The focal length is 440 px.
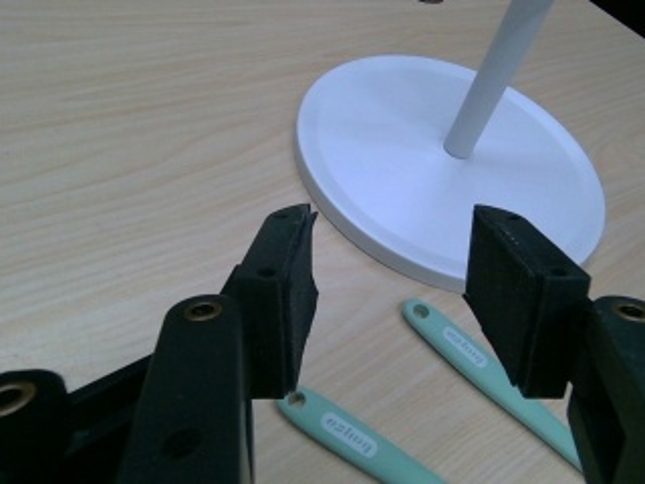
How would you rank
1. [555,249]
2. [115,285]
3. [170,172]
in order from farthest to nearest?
[170,172] → [115,285] → [555,249]

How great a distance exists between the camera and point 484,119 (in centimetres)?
25.7

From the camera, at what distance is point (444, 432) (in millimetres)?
182

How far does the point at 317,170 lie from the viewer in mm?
247

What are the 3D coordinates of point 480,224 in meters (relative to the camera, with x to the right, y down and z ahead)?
(0.037, -0.004, 0.100)

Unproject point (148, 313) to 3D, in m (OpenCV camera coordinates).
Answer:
(-0.074, 0.031, 0.196)

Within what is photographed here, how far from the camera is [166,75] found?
0.293 metres

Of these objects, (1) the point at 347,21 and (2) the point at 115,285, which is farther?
(1) the point at 347,21

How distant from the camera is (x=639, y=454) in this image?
5.1cm

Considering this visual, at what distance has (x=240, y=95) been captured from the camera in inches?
11.53

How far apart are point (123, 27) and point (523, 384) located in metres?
0.342

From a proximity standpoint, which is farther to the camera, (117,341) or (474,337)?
(474,337)

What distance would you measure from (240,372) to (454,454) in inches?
5.92

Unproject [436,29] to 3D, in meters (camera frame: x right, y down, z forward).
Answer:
(0.107, -0.199, 0.400)

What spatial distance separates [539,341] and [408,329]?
0.134 metres

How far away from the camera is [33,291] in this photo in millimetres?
194

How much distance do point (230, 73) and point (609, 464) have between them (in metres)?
0.305

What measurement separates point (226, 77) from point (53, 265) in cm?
16.5

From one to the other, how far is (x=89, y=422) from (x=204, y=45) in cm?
30.6

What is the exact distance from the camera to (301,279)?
0.095m

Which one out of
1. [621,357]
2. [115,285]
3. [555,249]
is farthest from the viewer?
[115,285]

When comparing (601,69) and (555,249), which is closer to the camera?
(555,249)

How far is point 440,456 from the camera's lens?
176 mm
